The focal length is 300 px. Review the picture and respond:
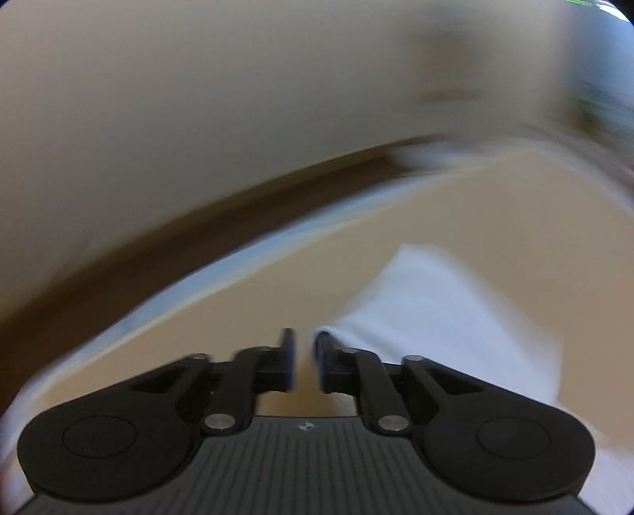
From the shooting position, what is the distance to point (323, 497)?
0.130 feet
